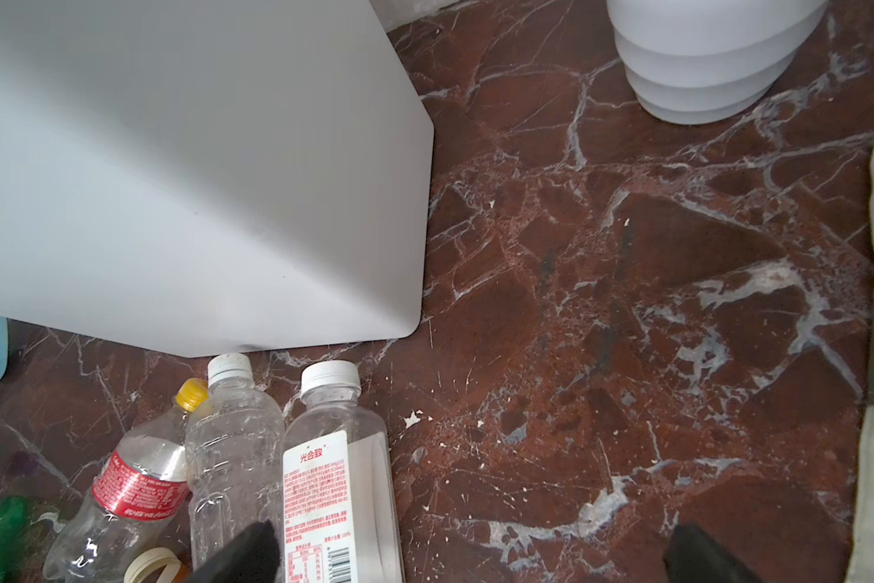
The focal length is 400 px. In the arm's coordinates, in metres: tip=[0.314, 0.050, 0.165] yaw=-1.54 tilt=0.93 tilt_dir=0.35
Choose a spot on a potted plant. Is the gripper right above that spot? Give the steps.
Potted plant: at (711, 20)
Where the gripper would land: (569, 511)
Error right in the picture ≈ 0.103 m
Error up in the picture ≈ 0.204 m
Picture right, in the arm's axes = (cos(yaw), sin(yaw)) = (cos(-1.54), sin(-1.54)) = (0.031, -1.000)
Picture up, in the arm's axes = (-sin(yaw), cos(yaw)) = (1.000, 0.031)
Move = error right * picture right + error up * picture up = 0.103 * (0.031, -1.000) + 0.204 * (1.000, 0.031) = (0.207, -0.097) m
Goal = tip + move = (0.314, 0.050) + (0.207, -0.097) = (0.521, -0.047) m
Length of the move = sqrt(0.207^2 + (-0.097)^2) = 0.229 m
Lined up (within 0.02 m)? 0.229 >= 0.02, so no
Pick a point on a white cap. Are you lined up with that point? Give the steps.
White cap: at (334, 371)
Where the gripper would land: (569, 511)
Error right in the picture ≈ -0.146 m
Error up in the picture ≈ 0.083 m
Picture right, in the arm's axes = (cos(yaw), sin(yaw)) = (cos(-1.54), sin(-1.54)) = (0.031, -1.000)
Picture up, in the arm's axes = (-sin(yaw), cos(yaw)) = (1.000, 0.031)
Move = error right * picture right + error up * picture up = -0.146 * (0.031, -1.000) + 0.083 * (1.000, 0.031) = (0.078, 0.149) m
Goal = tip + move = (0.314, 0.050) + (0.078, 0.149) = (0.392, 0.199) m
Length of the move = sqrt(0.078^2 + 0.149^2) = 0.168 m
Lined up (within 0.02 m)? 0.168 >= 0.02, so no
